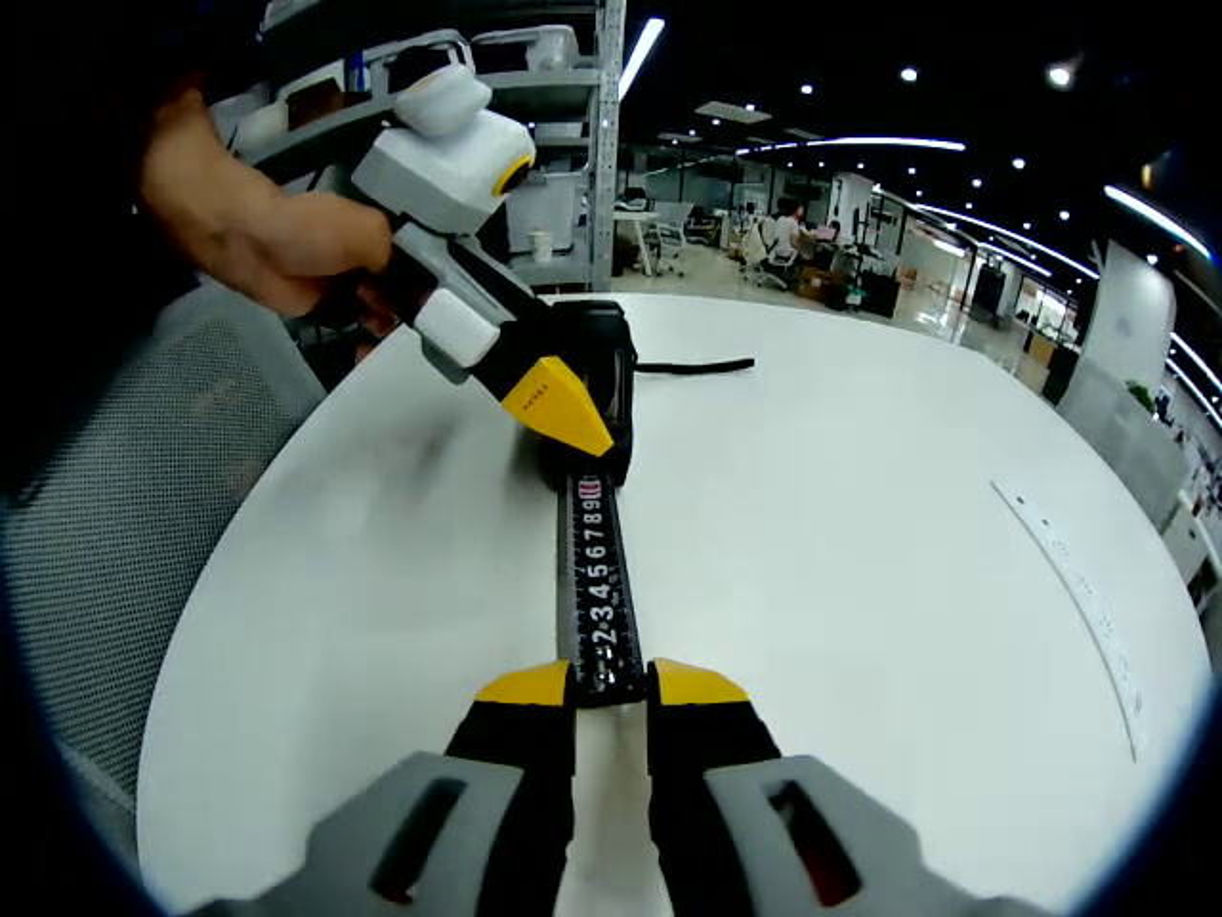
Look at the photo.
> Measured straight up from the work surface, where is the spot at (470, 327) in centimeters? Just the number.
9.1
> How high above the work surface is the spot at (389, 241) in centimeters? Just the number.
13.0
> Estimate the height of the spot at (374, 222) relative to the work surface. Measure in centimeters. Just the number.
14.1
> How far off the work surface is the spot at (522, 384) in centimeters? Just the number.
6.5
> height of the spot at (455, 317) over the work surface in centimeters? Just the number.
9.5
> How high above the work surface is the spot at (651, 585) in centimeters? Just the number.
0.0
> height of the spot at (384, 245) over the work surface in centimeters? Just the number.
12.9
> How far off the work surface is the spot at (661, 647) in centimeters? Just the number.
0.0
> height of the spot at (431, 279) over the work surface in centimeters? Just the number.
11.1
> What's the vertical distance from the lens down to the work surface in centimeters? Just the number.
14.1
